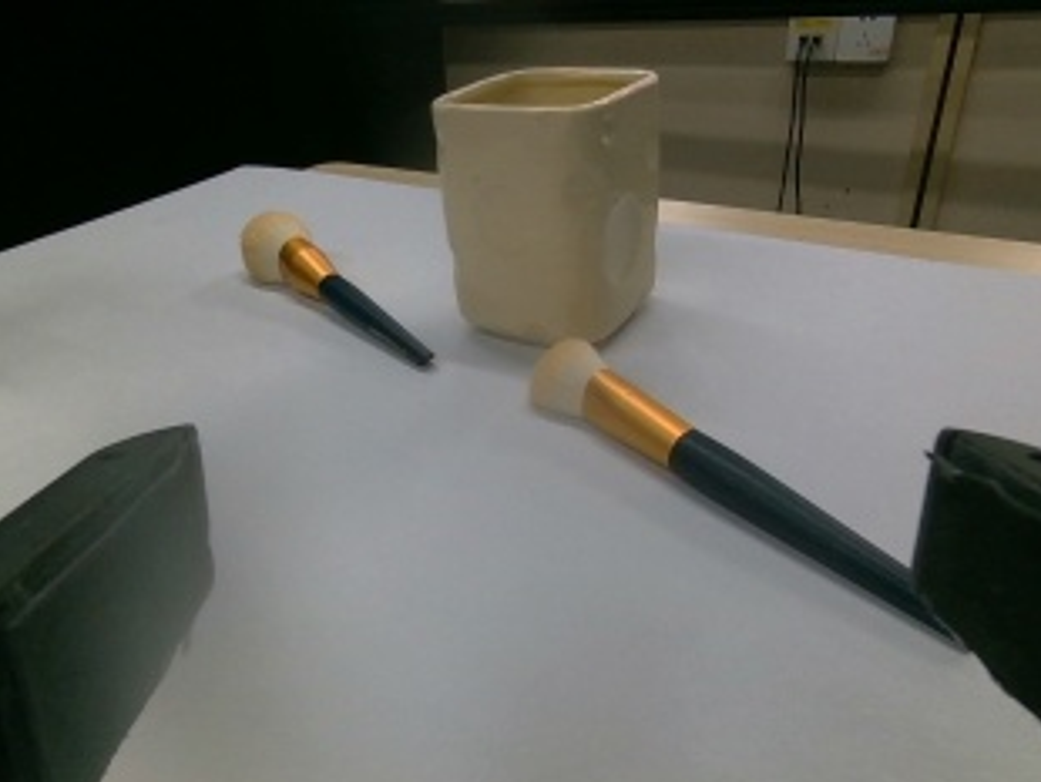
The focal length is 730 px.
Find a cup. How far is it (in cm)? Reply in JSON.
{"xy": [545, 132], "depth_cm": 27.8}
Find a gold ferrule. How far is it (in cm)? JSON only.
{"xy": [626, 411], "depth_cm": 26.6}
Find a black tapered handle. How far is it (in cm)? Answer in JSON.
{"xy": [710, 464], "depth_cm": 23.9}
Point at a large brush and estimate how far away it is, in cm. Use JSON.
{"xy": [579, 391], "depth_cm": 28.2}
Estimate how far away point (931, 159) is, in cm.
130.6
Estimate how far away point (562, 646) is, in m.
0.202
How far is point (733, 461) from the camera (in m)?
0.237
